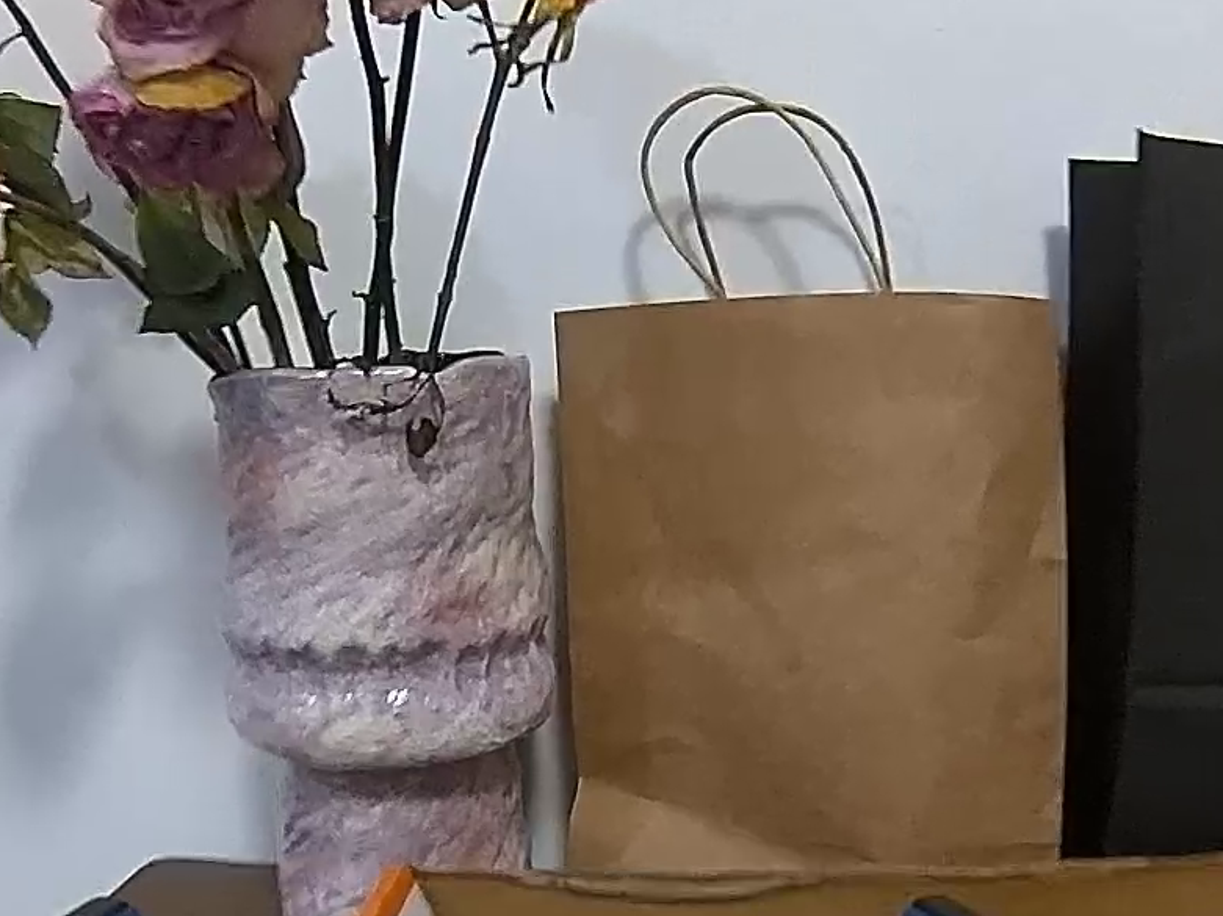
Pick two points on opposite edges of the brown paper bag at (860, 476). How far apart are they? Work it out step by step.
Real span ≈ 20.2 cm
Edge pixels: (562, 484), (1061, 472)
Span in pixels = √((1061 − 562)² + (484 − 472)²) = 499 px
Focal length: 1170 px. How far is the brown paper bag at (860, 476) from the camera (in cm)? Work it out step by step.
Depth = focal length × real span ÷ span in pixels = 1170 × 20.2 ÷ 499 = 47.4 cm
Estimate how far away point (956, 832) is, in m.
0.433
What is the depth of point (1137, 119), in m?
0.428
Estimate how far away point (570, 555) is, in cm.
48.2
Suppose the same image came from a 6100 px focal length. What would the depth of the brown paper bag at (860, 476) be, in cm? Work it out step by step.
Depth = focal length × real span ÷ span in pixels = 6100 × 20.2 ÷ 499 = 246.9 cm
